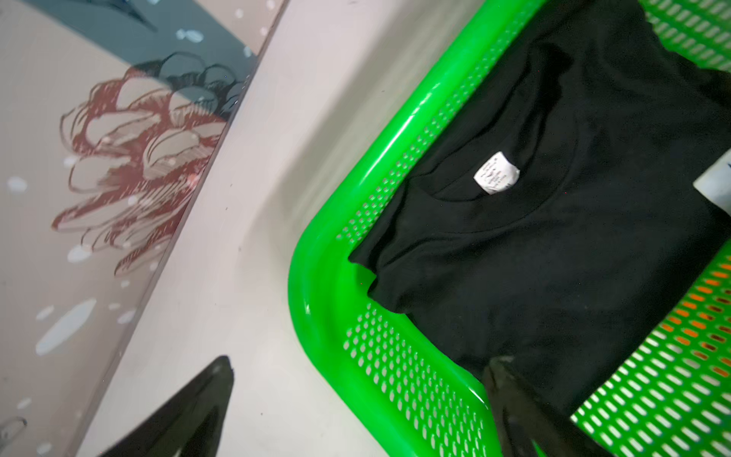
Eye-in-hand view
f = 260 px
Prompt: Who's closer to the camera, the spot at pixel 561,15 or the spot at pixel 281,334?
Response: spot at pixel 561,15

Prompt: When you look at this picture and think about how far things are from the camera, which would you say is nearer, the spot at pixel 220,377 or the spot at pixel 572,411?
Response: spot at pixel 220,377

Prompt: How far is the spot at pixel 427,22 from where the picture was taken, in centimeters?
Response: 25.9

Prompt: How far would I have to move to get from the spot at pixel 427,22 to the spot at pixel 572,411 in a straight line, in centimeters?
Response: 34.2

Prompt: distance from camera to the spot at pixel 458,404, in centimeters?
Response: 20.5

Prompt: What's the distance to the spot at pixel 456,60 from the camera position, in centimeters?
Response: 15.9

